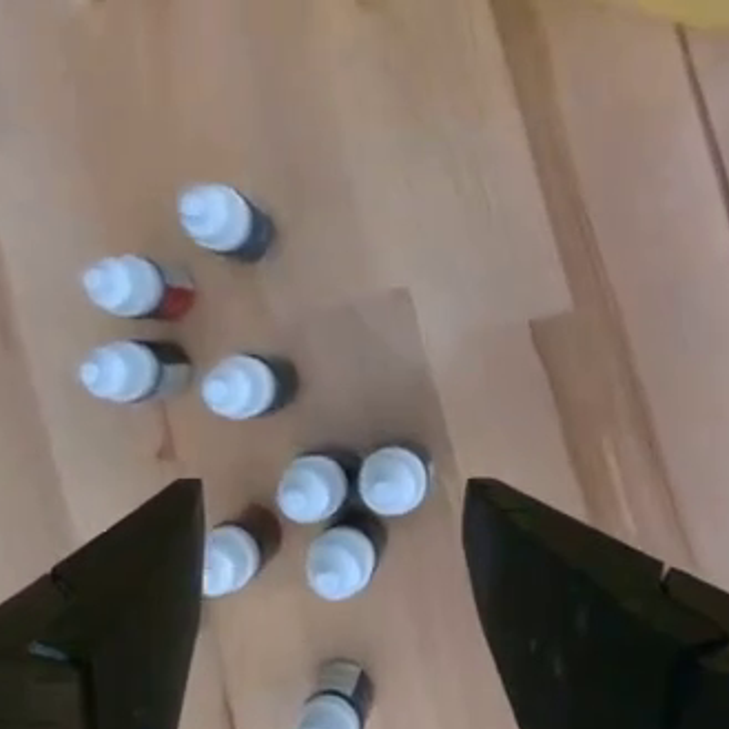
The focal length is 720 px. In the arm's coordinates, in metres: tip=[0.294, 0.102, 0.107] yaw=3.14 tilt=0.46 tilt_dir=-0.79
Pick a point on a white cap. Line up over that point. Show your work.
White cap: pixel (395, 479)
Going straight down, the gripper lands at: (440, 440)
Offset right in the image: about -0.006 m
Offset up in the image: about -0.007 m
Image right, in the arm's axes = (cos(yaw), sin(yaw)) = (cos(3.14), sin(3.14)) = (-1.000, 0.002)
Image up, in the arm's axes = (-sin(yaw), cos(yaw)) = (-0.002, -1.000)
Move = offset right * image right + offset up * image up = -0.006 * (-1.000, 0.002) + (-0.007) * (-0.002, -1.000) = (0.006, 0.007) m
New position = tip + move = (0.294, 0.102) + (0.006, 0.007) = (0.300, 0.109) m
Length of the move = sqrt(0.006^2 + 0.007^2) = 0.009 m
Lined up before the move (within 0.02 m)? 0.009 < 0.02, so yes
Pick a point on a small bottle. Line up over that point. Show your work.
Small bottle: pixel (134, 373)
Going straight down, the gripper lands at: (440, 440)
Offset right in the image: about -0.080 m
Offset up in the image: about 0.020 m
Image right, in the arm's axes = (cos(yaw), sin(yaw)) = (cos(3.14), sin(3.14)) = (-1.000, 0.002)
Image up, in the arm's axes = (-sin(yaw), cos(yaw)) = (-0.002, -1.000)
Move = offset right * image right + offset up * image up = -0.080 * (-1.000, 0.002) + 0.020 * (-0.002, -1.000) = (0.080, -0.020) m
New position = tip + move = (0.294, 0.102) + (0.080, -0.020) = (0.374, 0.082) m
Length of the move = sqrt(0.080^2 + (-0.020)^2) = 0.082 m
Lined up before the move (within 0.02 m)? 0.082 >= 0.02, so no
